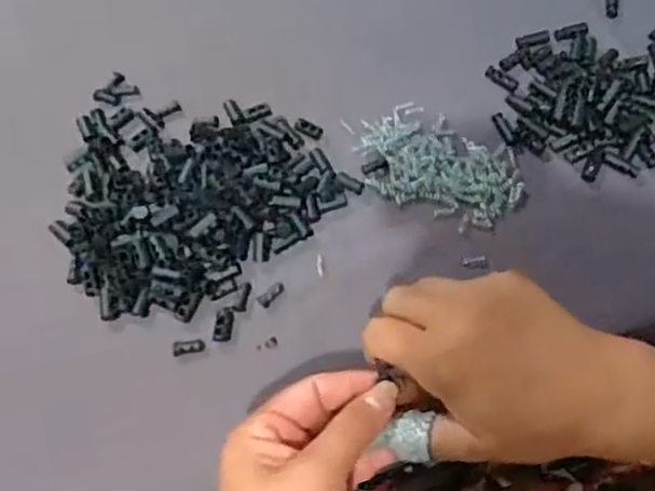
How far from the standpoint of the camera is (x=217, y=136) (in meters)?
0.456

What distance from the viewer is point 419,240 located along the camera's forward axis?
0.423 metres

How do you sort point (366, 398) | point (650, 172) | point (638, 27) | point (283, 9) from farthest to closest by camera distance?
point (283, 9)
point (638, 27)
point (650, 172)
point (366, 398)

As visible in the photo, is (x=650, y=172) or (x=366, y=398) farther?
(x=650, y=172)

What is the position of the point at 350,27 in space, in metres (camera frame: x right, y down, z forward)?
(0.022, -0.195, 0.598)

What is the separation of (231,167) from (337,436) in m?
0.202

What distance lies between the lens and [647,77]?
1.479 ft

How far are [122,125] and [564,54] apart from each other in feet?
1.035

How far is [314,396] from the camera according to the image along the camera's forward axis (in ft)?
1.111

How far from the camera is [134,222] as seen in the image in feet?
1.412

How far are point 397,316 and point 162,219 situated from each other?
17.2 cm

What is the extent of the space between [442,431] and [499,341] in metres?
0.051

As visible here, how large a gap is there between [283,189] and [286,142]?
1.57 inches

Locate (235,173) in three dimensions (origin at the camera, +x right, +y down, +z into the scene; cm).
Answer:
(-5.5, -4.6, 44.0)

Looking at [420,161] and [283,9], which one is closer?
[420,161]

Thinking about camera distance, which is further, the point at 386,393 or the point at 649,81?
the point at 649,81

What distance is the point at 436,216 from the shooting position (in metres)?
0.428

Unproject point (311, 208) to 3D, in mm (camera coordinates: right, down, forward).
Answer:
(-8, -24, 435)

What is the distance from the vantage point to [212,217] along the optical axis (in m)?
0.428

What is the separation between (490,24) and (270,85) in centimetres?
19.8

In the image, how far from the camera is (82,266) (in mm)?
442

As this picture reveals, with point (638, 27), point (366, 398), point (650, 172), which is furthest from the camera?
point (638, 27)

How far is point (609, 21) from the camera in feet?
1.576
